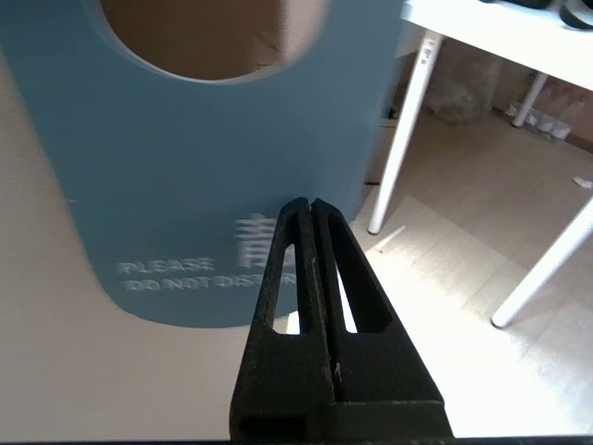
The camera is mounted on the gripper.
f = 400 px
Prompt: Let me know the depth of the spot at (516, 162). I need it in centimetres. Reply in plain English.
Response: The estimated depth of the spot at (516, 162) from the camera is 176 centimetres.

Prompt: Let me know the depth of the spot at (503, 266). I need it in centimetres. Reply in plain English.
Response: The estimated depth of the spot at (503, 266) from the camera is 136 centimetres.

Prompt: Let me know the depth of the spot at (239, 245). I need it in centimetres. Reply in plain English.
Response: The estimated depth of the spot at (239, 245) from the camera is 15 centimetres.

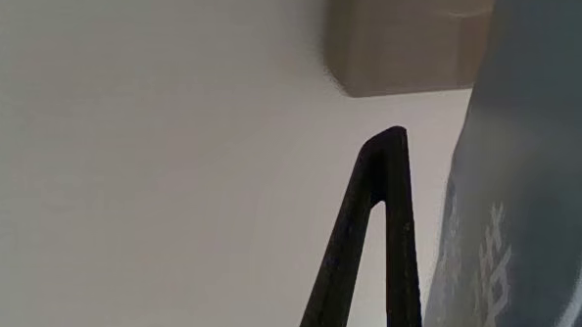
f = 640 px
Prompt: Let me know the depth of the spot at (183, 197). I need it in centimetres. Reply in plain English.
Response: The estimated depth of the spot at (183, 197) from the camera is 29 centimetres.

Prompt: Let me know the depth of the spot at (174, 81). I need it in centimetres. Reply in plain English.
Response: The estimated depth of the spot at (174, 81) from the camera is 24 centimetres.

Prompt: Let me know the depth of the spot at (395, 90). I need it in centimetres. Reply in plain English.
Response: The estimated depth of the spot at (395, 90) from the camera is 26 centimetres.

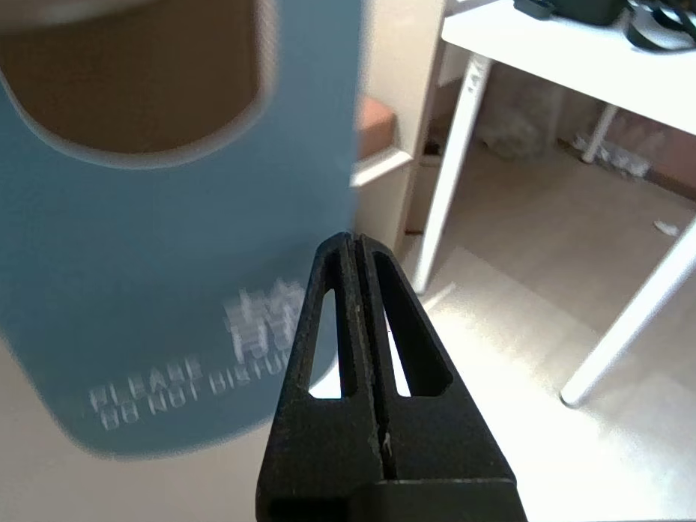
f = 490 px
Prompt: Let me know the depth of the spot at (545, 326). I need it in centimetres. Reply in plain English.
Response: The estimated depth of the spot at (545, 326) from the camera is 138 centimetres.

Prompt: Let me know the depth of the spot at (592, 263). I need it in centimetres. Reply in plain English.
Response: The estimated depth of the spot at (592, 263) from the camera is 158 centimetres.

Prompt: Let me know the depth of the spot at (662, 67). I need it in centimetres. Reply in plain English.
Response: The estimated depth of the spot at (662, 67) from the camera is 83 centimetres.

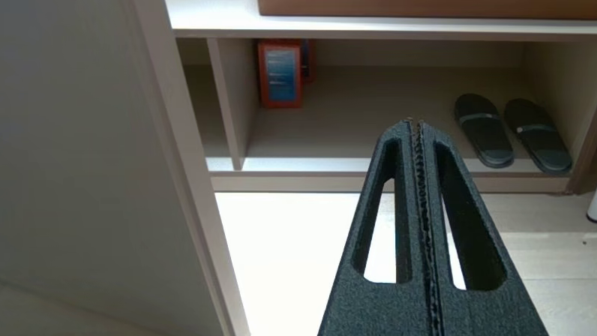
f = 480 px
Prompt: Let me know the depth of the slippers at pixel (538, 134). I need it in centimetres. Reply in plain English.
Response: The estimated depth of the slippers at pixel (538, 134) from the camera is 116 centimetres.

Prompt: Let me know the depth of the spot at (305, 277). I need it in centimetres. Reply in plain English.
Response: The estimated depth of the spot at (305, 277) from the camera is 102 centimetres.

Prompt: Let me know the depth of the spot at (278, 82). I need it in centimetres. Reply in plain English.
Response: The estimated depth of the spot at (278, 82) from the camera is 134 centimetres.

